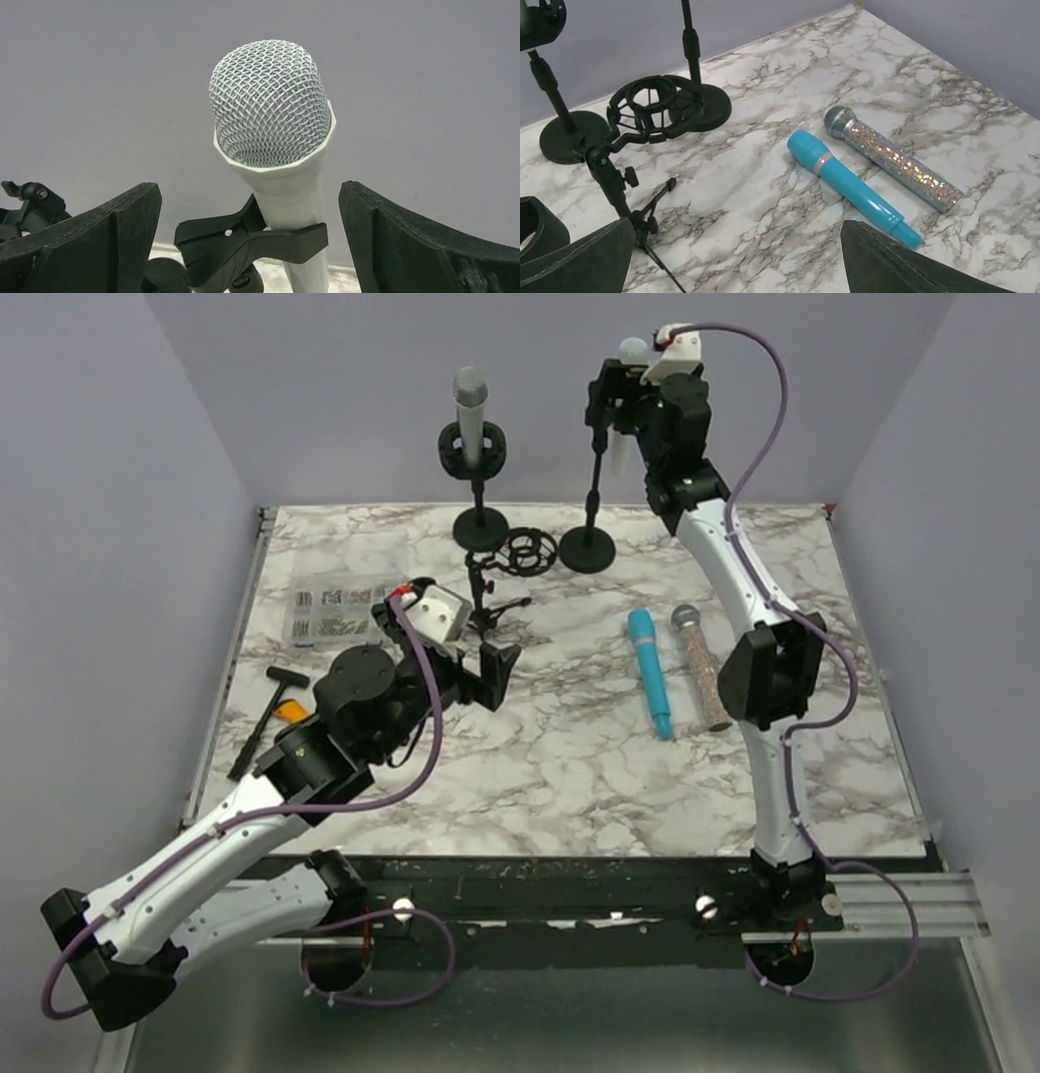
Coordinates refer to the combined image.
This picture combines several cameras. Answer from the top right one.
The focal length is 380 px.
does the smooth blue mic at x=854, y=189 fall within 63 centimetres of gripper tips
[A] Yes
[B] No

A

